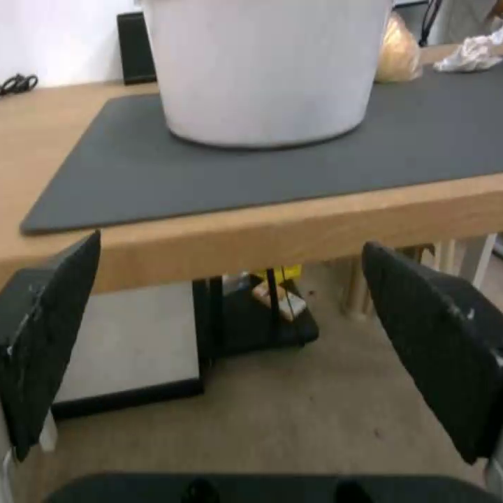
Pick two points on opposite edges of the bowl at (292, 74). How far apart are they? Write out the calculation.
Physical span: about 17.8 cm
Edge pixels: (157, 74), (374, 74)
Span in pixels = 374 - 157 = 217 px
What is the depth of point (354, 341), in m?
1.241
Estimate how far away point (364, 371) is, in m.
1.139
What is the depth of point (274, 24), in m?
0.225
